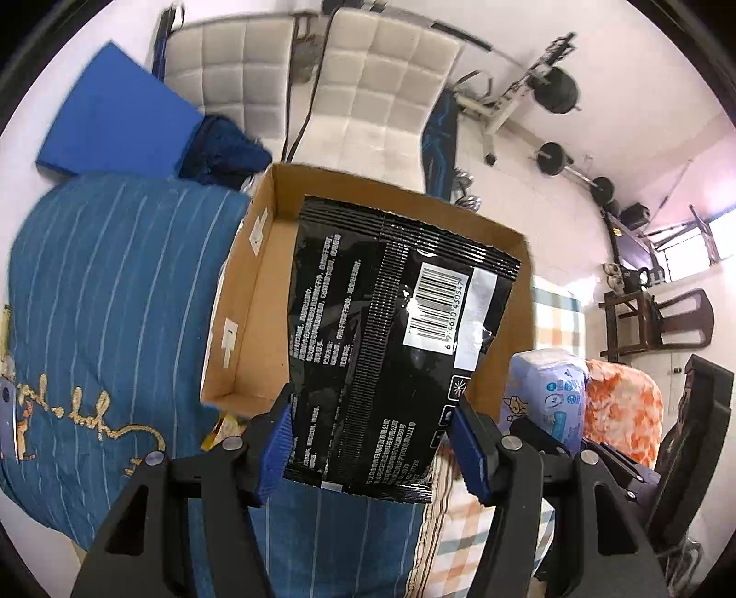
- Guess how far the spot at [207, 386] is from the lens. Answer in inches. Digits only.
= 8.1
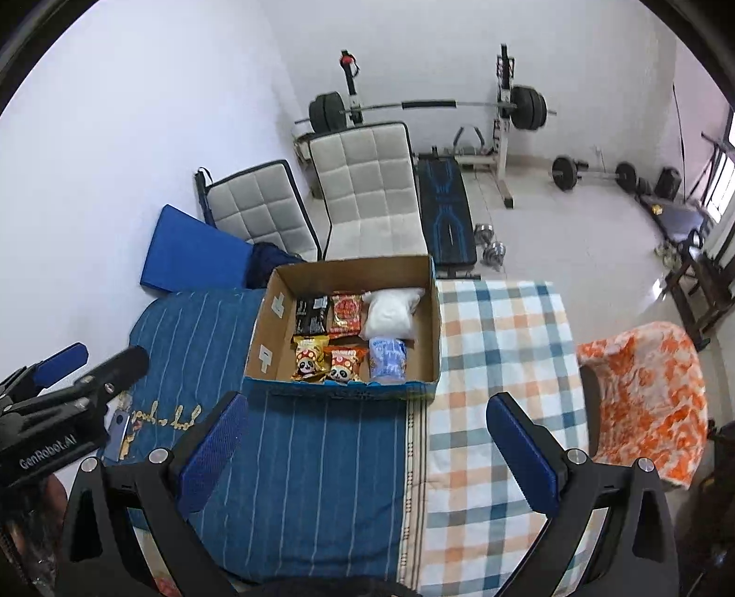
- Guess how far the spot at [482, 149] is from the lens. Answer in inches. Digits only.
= 75.5
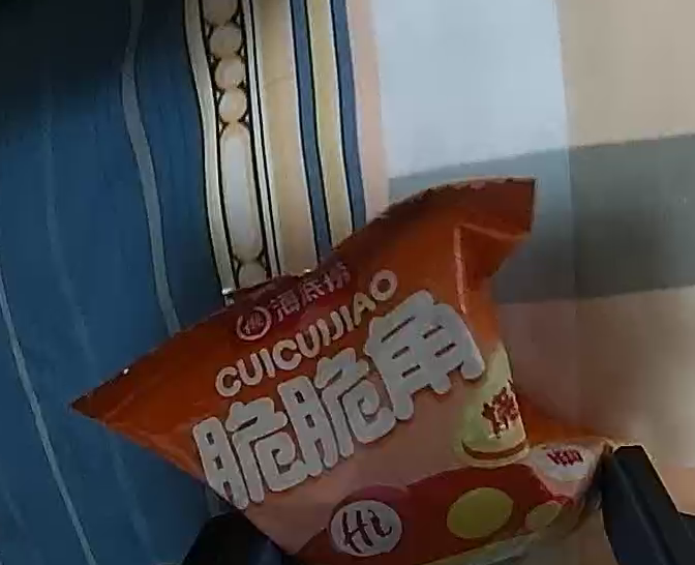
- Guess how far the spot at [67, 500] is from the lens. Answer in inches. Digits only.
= 6.9
